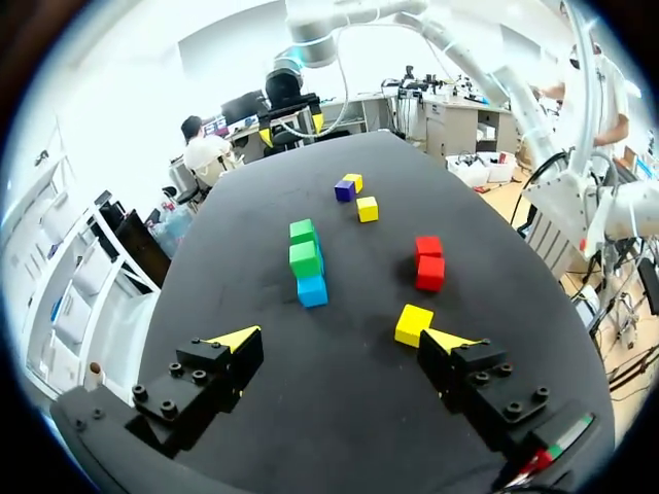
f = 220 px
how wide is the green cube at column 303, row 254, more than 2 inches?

No

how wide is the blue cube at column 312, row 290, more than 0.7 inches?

Yes

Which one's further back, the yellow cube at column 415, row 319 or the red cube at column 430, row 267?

red cube

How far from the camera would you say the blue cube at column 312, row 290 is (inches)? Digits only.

9.6

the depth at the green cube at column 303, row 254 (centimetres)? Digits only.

24.4

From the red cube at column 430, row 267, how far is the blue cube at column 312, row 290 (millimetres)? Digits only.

141

